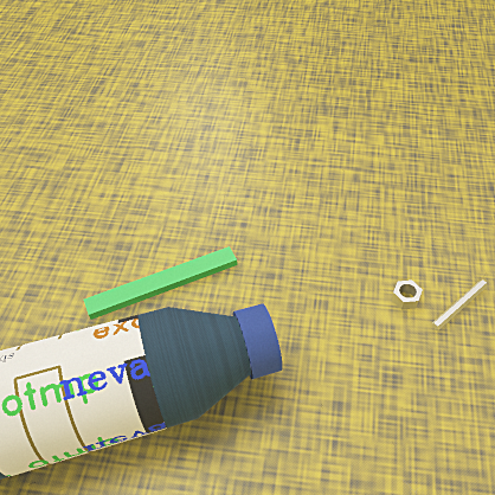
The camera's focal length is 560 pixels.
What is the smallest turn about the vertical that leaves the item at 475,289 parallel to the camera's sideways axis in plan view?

roughly 40 degrees

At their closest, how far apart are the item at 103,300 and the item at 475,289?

roughly 10 centimeters

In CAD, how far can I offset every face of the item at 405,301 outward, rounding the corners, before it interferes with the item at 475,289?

roughly 1 centimeter

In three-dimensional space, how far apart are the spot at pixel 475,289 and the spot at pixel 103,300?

roughly 19 centimeters

